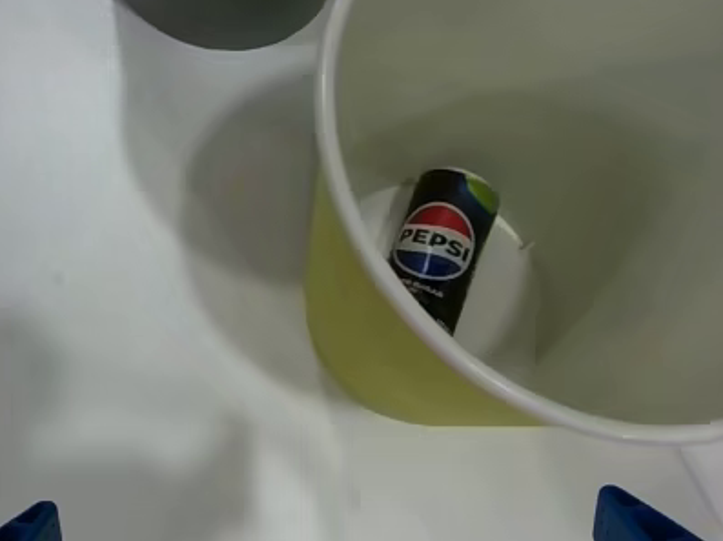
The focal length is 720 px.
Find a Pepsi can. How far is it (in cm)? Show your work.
Position in the image: (441, 246)
Edges: (395, 230), (477, 260)
Size in pixels = sqrt((477 - 395)^2 + (260 - 230)^2) = 87 px
True size: about 5.0 cm
Depth = focal length * true size / size in pixels = 720 * 5.0 / 87 = 41.4 cm
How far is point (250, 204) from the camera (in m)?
0.445
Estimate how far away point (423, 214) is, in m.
0.407
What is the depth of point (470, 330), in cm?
44.2
